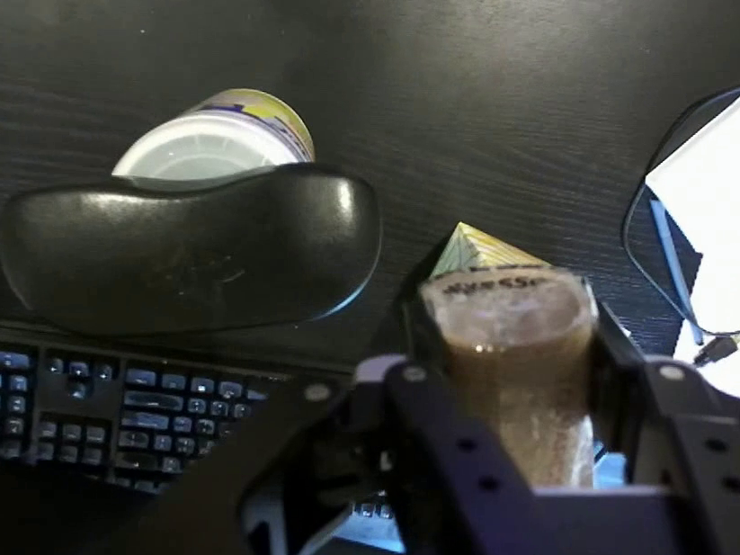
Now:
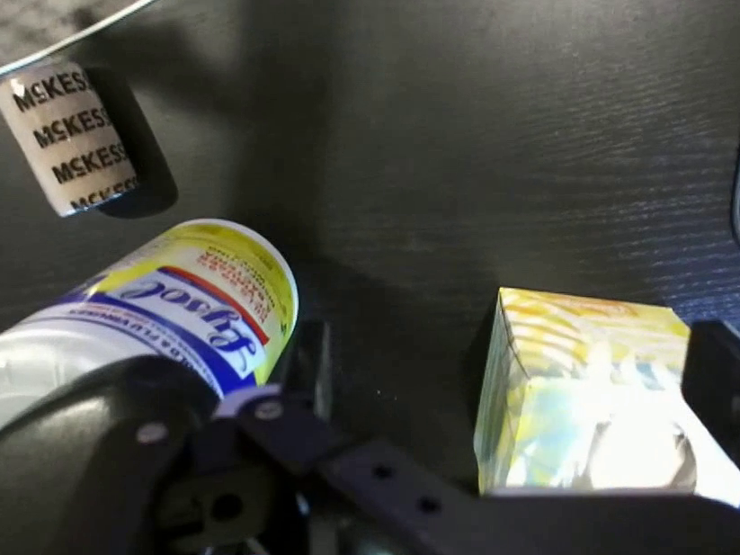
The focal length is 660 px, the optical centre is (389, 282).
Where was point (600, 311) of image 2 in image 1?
[526, 257]
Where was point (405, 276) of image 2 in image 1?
[394, 192]
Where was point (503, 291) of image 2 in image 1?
[462, 225]
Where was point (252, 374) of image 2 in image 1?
hidden
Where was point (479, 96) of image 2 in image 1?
[494, 77]
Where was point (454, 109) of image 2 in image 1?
[474, 80]
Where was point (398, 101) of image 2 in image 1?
[438, 59]
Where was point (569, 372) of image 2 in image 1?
hidden
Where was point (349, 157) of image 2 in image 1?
[387, 87]
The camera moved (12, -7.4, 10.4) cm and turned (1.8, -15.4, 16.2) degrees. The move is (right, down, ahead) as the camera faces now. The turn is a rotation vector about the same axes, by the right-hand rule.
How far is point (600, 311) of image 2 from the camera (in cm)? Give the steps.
In image 1: (526, 257)
Lens distortion: small
Without the rotation = (526, 257) rotated by (-1.8, 15.4, -16.2) degrees = (713, 209)
Disparity in x = 713 - 600 = 113 px
Pixels from centre = 713 - 389 = 324 px
Depth = (focal length × move right - pixels from centre × move ahead) / disparity = (660 × 12 - 324 × 10.4) / 113 = (7920 - 3369.6) / 113 = 4550.4 / 113 = 40.3 cm
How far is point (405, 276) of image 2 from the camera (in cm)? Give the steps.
In image 1: (394, 192)
Lens distortion: small
Without the rotation = (394, 192) rotated by (-1.8, 15.4, -16.2) degrees = (550, 187)
Disparity in x = 550 - 405 = 145 px
Pixels from centre = 550 - 389 = 161 px
Depth = (focal length × move right - pixels from centre × move ahead) / disparity = (660 × 12 - 161 × 10.4) / 145 = (7920 - 1674.4) / 145 = 6245.6 / 145 = 43.1 cm
